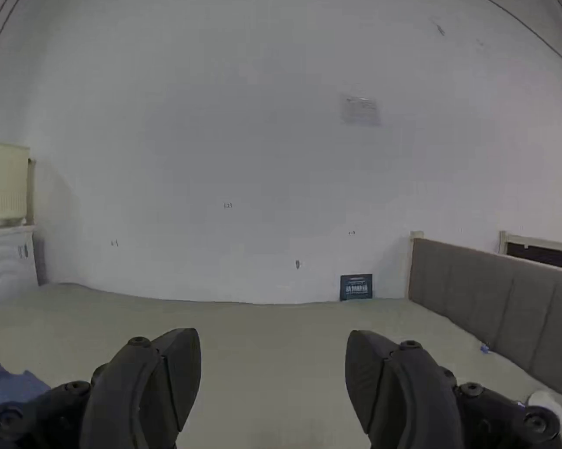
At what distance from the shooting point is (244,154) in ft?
3.75

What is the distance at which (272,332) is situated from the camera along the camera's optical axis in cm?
84.1

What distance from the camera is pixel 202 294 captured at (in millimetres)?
1149

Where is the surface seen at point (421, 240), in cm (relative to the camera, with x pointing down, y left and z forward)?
(7.6, -66.9, 106.4)

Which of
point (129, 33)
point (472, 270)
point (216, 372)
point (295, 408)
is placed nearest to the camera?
point (295, 408)

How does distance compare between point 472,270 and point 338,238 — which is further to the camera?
point 338,238

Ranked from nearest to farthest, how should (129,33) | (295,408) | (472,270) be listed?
1. (295,408)
2. (472,270)
3. (129,33)

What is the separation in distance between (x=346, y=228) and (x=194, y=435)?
1.05 metres

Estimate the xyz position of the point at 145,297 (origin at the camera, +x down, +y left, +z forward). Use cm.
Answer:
(37.9, 70.0, 112.2)

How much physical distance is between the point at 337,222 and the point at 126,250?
108.9 cm

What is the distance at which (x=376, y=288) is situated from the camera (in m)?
1.21

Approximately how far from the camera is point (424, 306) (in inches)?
37.14

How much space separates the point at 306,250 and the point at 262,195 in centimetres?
33.6

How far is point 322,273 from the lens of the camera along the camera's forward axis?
118.8 centimetres

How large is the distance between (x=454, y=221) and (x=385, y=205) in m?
0.48

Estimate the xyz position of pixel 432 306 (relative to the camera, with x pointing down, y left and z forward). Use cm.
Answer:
(34.8, -64.5, 89.2)

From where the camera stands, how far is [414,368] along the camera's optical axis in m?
0.07

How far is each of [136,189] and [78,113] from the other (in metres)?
0.70

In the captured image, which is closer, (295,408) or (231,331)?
(295,408)

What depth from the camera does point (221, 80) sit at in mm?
1110

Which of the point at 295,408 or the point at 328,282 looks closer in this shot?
the point at 295,408

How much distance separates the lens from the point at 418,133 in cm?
117.7

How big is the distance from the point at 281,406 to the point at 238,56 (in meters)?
1.47
